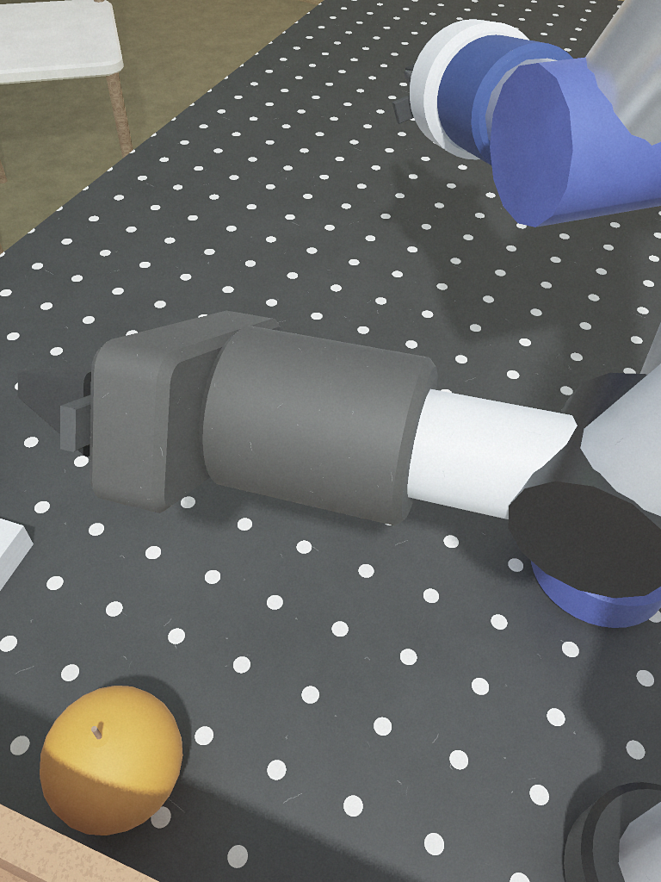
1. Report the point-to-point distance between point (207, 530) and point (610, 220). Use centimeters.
51.9 cm
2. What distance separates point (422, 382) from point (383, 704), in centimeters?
21.5 cm
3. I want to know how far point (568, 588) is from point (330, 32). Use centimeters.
90.8 cm
